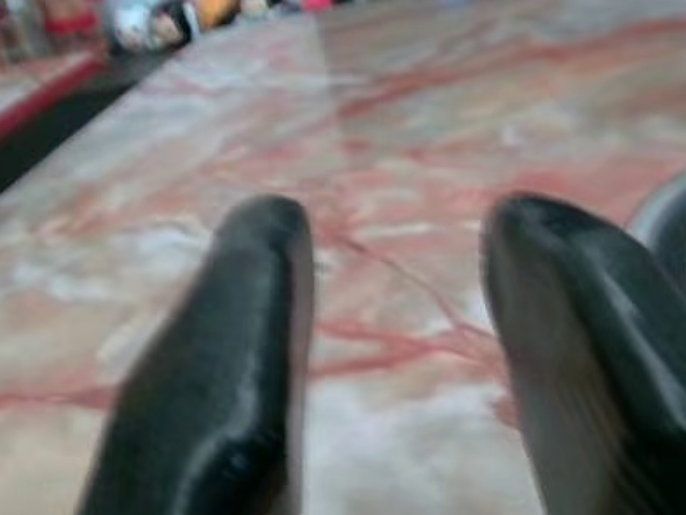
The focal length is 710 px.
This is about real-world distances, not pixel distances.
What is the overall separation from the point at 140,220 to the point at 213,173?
6.0cm

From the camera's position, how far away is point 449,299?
245mm

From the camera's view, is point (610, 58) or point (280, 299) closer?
point (280, 299)

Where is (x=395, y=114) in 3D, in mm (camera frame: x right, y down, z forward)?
(32, -88, 438)

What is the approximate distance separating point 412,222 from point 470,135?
10.2cm

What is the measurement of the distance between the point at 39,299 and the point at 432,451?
0.207 metres

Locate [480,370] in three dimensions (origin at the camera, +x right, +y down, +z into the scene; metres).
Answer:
(0.041, 0.033, 0.208)

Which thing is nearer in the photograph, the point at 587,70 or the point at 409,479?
the point at 409,479

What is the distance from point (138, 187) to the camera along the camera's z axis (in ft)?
1.361

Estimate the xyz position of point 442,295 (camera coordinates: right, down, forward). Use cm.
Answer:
(3.5, 1.3, 24.8)

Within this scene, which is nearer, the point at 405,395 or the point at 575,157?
the point at 405,395

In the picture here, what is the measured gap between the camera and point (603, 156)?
323 millimetres

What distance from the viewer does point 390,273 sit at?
0.268 m

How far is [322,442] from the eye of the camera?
19.4cm

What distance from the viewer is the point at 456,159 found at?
1.165ft

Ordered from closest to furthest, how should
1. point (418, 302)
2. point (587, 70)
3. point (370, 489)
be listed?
point (370, 489), point (418, 302), point (587, 70)

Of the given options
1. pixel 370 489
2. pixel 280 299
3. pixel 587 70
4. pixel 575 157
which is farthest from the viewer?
pixel 587 70

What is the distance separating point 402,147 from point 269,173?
74 mm

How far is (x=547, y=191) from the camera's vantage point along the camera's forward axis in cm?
30.4

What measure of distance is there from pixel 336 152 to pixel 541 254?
0.324 m

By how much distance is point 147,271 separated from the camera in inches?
12.32

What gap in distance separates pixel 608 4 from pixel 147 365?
60.7 centimetres

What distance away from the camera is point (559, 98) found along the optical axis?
0.404 meters
